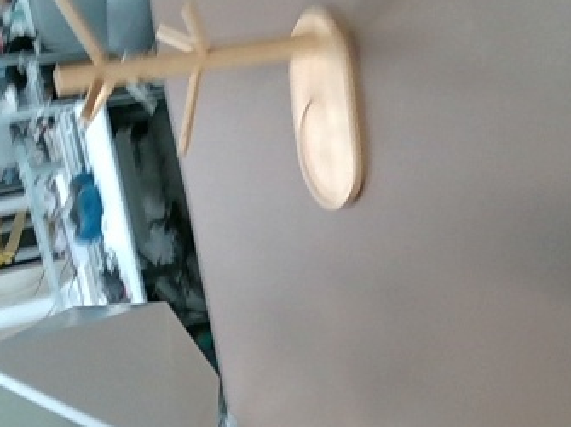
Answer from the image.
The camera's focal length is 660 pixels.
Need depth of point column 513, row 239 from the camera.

54.3cm

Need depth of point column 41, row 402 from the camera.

13.5cm

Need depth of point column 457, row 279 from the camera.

62.4cm

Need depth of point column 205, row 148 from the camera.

129.0cm

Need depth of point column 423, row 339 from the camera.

69.9cm

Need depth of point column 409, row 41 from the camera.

61.9cm

